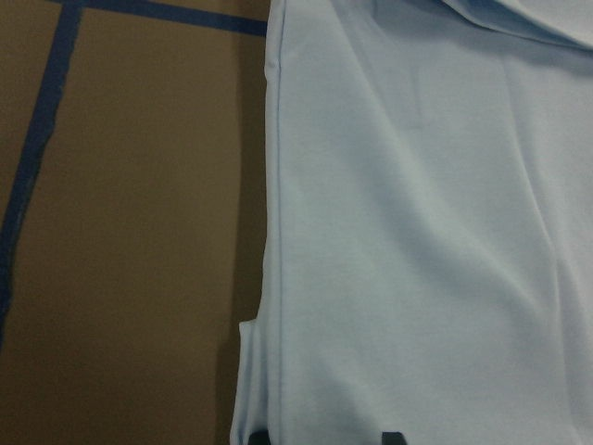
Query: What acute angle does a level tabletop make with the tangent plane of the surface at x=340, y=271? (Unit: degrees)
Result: 1
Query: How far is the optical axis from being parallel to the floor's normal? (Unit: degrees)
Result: 22
